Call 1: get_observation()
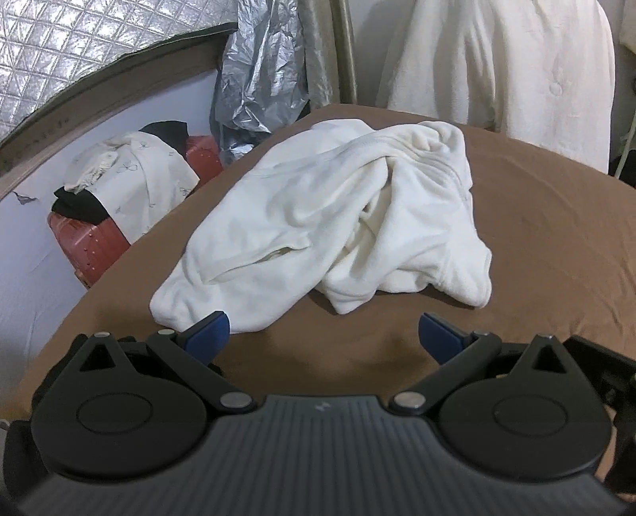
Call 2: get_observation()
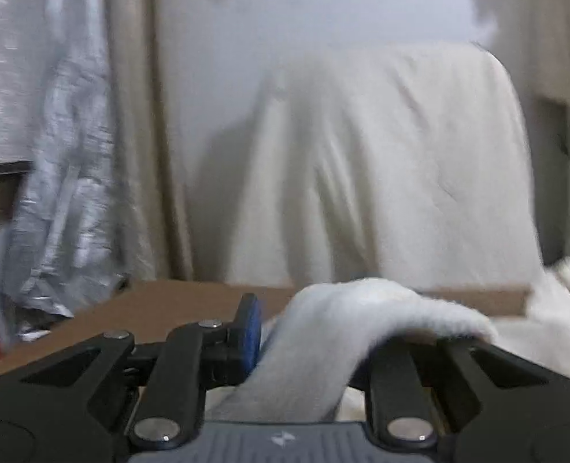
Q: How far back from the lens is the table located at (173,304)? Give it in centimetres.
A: 96.8 centimeters.
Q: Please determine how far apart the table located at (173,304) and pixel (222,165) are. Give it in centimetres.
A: 76.8 centimeters.
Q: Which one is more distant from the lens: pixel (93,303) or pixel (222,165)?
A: Pixel (222,165).
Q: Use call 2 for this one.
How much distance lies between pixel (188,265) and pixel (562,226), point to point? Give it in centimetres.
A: 136.2 centimeters.
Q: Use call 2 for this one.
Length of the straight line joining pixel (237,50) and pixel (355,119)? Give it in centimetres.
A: 71.6 centimeters.
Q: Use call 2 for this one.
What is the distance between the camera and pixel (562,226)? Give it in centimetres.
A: 128.7 centimeters.
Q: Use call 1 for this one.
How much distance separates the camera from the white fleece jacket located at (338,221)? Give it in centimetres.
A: 36.5 centimeters.
